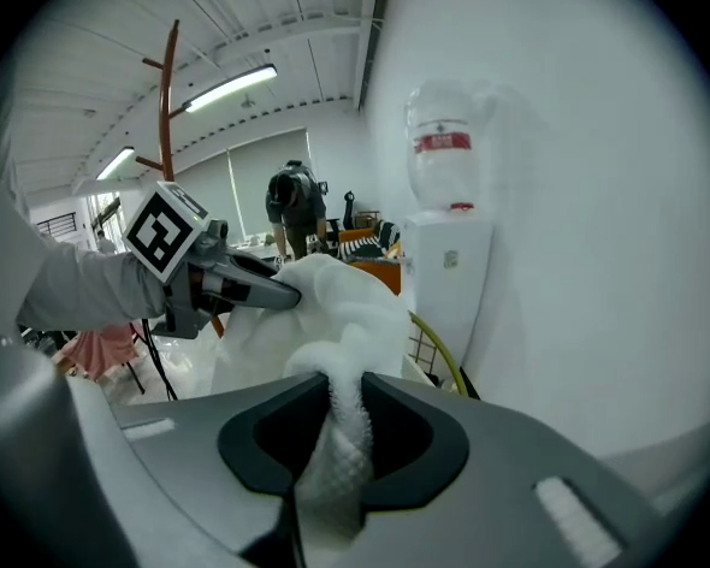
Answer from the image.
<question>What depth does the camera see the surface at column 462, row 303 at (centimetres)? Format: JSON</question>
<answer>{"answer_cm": 66.2}</answer>
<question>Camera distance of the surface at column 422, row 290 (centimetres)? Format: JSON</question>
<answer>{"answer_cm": 64.1}</answer>
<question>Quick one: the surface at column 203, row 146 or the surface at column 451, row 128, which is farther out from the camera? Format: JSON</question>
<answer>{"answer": "surface at column 203, row 146"}</answer>
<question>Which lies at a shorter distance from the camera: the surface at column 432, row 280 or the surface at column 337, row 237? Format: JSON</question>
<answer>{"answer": "surface at column 432, row 280"}</answer>
